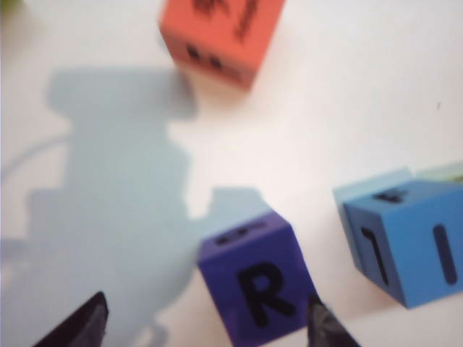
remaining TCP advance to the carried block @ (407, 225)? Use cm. Approximately 6.8 cm.
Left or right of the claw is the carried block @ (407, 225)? That's right.
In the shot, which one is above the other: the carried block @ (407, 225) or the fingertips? The carried block @ (407, 225) appears above the fingertips in the shot.
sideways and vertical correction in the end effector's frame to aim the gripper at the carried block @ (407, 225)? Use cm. You'd move 9.4 cm to the right and 2.3 cm down.
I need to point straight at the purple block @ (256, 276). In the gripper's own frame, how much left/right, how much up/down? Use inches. To line the gripper up with the purple block @ (256, 276) in its own frame, it should move 0.7 in to the right and 1.7 in down.
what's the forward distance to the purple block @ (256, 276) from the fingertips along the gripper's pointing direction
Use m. 0.053 m in the pointing direction.
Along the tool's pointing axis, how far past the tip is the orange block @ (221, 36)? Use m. Close to 0.099 m.
